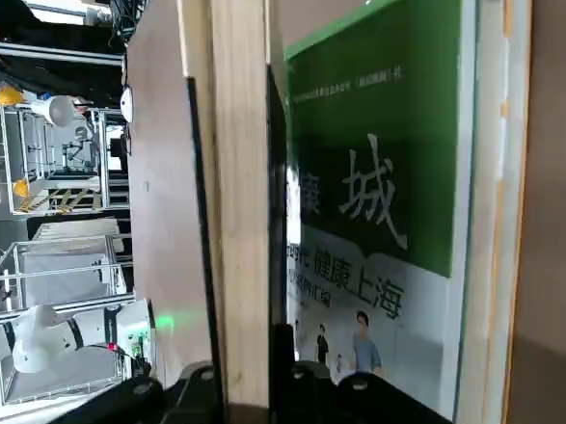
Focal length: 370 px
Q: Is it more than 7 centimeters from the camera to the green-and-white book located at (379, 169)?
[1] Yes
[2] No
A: [1]
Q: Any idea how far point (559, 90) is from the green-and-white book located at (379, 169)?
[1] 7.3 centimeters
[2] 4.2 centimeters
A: [1]
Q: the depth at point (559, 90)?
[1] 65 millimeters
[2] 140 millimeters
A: [2]
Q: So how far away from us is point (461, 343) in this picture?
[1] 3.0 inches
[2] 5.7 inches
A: [2]
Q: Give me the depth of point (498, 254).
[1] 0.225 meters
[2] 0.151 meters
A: [2]
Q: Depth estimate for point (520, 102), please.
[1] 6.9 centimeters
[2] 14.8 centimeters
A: [2]
